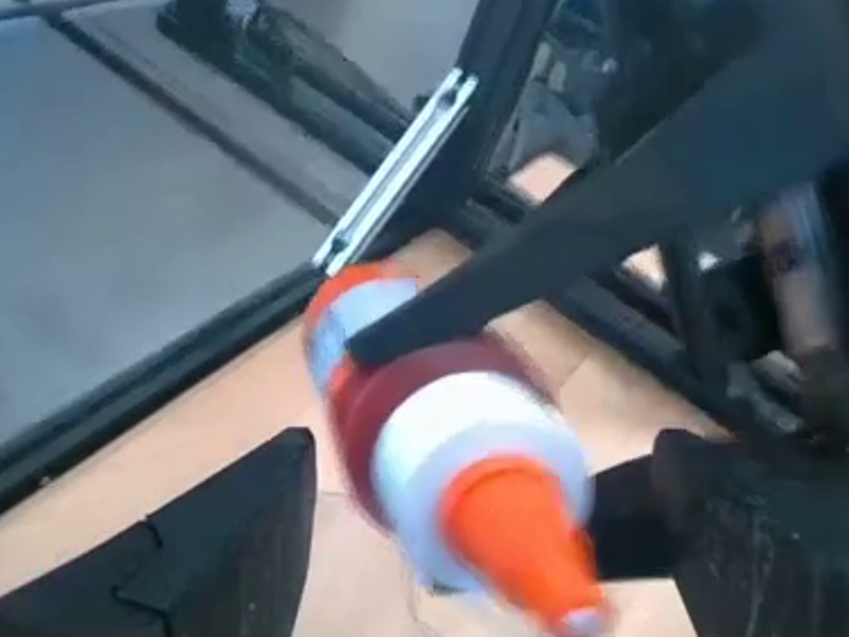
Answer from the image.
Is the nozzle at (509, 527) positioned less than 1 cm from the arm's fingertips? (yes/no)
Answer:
No.
